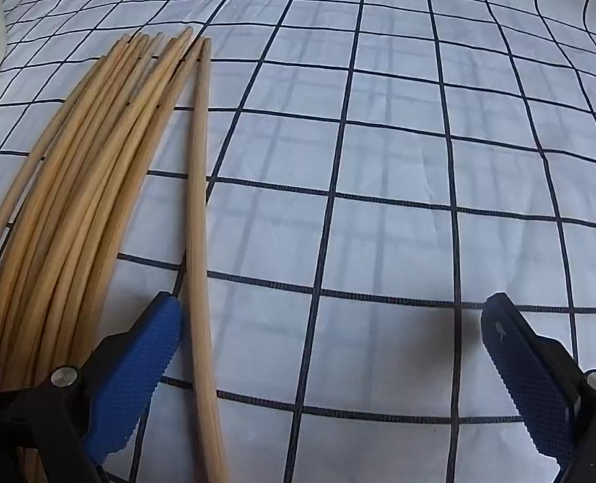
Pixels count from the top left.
**What depth would a depth sensor at the camera report for pixel (x=223, y=227)? Measure in centimetres.**
Depth: 13.7 centimetres.

**What's the camera depth reading for pixel (x=419, y=66)? Measure in centimetres.**
Looks like 17.8 centimetres.

**Which of these two is further from the camera: pixel (x=550, y=235), pixel (x=495, y=94)?**
Pixel (x=495, y=94) is deeper.

**I want to know how far pixel (x=378, y=47) is from the camera. Measure in centimetres.**
The depth is 18.6 centimetres.

**Straight-line distance, pixel (x=223, y=227) to pixel (x=15, y=206)? Measure in centimetres.**
They're about 10.7 centimetres apart.

**How far off is pixel (x=15, y=206) from whoever took this picture? Measure in centimetres.**
Estimated at 14.3 centimetres.

**Could you check if pixel (x=250, y=268) is closer to the camera than 28 centimetres?**
yes

